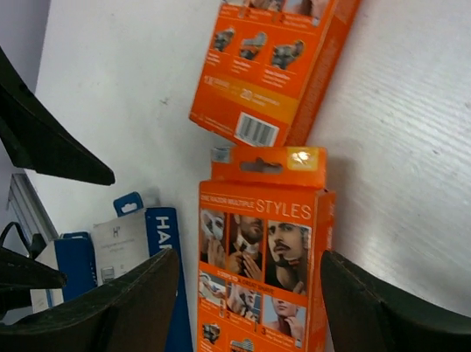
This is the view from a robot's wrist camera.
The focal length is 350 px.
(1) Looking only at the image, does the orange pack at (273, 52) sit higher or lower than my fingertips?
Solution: higher
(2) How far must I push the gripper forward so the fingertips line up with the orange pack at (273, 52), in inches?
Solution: 5.2
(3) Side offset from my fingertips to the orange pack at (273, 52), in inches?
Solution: right by 0.7
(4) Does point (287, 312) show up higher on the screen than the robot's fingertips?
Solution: no
